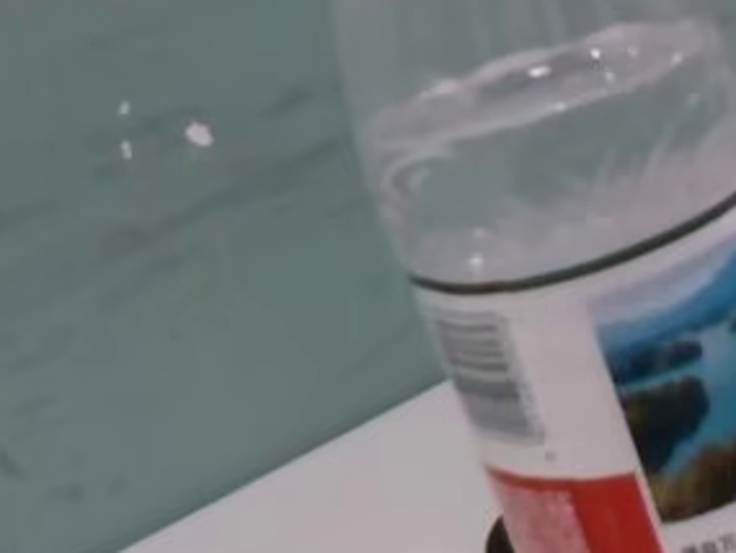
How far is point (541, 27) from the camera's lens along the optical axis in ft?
0.79

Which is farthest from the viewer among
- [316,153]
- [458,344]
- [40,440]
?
[316,153]

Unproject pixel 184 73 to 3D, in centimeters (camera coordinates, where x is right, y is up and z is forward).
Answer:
(-6.3, 7.0, 53.2)

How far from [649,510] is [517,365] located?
1.26 inches

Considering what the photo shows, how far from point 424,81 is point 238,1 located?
299 millimetres

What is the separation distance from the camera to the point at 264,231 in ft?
1.81

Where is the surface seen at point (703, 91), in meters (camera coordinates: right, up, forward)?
(0.052, 0.029, 0.248)

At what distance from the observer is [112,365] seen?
0.53 m

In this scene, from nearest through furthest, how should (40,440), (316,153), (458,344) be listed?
(458,344) → (40,440) → (316,153)

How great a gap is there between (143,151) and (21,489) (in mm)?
123

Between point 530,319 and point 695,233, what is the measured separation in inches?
1.13

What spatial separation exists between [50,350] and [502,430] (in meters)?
0.28

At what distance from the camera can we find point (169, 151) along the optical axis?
532 mm

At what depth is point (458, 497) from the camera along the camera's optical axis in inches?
19.29

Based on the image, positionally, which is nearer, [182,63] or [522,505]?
[522,505]

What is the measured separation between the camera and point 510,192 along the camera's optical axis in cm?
24.7

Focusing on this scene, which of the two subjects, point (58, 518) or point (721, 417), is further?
point (58, 518)

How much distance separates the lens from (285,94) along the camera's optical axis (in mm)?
549

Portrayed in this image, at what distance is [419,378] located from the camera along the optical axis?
585mm

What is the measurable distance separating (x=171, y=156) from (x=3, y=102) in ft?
0.20

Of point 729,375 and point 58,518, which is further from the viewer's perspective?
point 58,518

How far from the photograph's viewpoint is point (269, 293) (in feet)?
1.82

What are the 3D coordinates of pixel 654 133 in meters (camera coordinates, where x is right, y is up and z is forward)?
(0.044, 0.022, 0.244)
